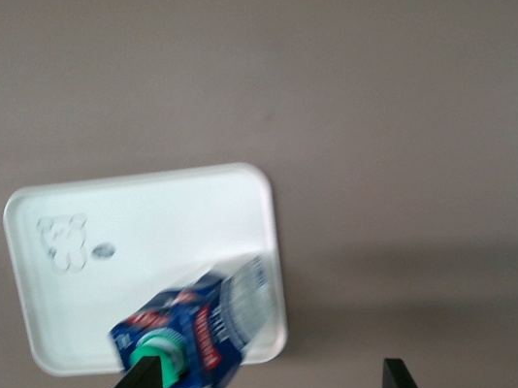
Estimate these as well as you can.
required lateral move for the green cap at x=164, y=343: left
